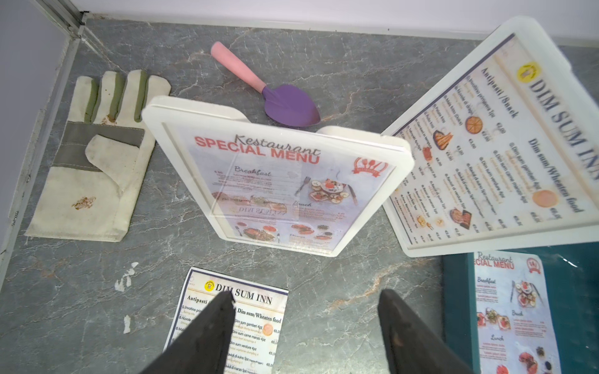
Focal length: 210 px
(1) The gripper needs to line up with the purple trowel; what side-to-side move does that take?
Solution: Left by 2.0 centimetres.
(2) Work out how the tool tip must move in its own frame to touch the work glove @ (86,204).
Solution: Left by 31.3 centimetres; down by 7.4 centimetres; forward by 19.7 centimetres.
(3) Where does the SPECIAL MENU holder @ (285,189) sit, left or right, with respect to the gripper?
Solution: Left.
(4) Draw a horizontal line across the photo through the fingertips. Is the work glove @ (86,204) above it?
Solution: Yes.
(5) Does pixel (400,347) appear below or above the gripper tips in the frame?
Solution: Below.
